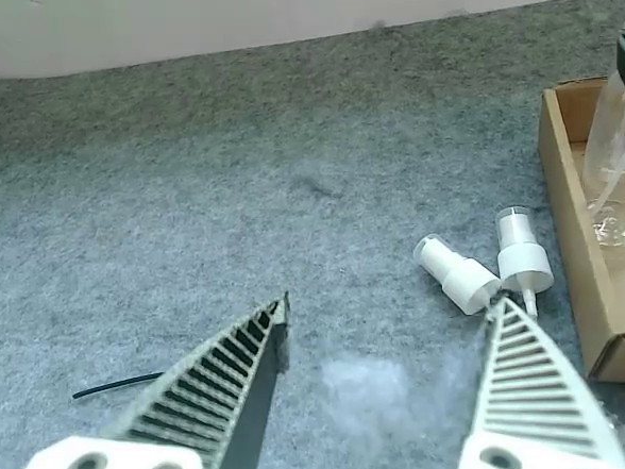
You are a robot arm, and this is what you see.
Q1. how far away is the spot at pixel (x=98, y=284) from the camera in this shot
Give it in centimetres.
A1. Depth: 29.8 centimetres.

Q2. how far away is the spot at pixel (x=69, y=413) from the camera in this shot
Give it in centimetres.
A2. Depth: 24.6 centimetres.

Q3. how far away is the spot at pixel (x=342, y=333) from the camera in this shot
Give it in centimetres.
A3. Depth: 24.2 centimetres.

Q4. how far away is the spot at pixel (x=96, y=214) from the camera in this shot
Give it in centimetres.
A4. Depth: 33.9 centimetres.

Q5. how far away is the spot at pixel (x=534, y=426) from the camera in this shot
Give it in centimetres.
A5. Depth: 8.3 centimetres.

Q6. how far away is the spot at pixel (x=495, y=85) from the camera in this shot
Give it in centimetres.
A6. Depth: 33.6 centimetres.

